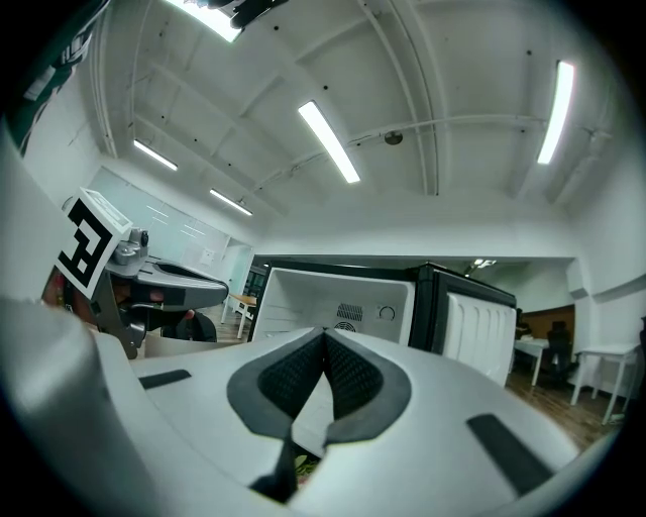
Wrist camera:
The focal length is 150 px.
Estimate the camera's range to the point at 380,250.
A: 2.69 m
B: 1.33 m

A

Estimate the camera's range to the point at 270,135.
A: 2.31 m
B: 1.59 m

A

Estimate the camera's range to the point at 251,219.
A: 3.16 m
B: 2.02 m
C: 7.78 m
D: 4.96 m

D

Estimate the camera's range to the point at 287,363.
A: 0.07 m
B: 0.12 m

A

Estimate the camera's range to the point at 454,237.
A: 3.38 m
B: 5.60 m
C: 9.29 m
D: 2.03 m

D

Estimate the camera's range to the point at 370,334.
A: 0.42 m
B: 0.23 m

A

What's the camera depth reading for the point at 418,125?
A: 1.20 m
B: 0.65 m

A

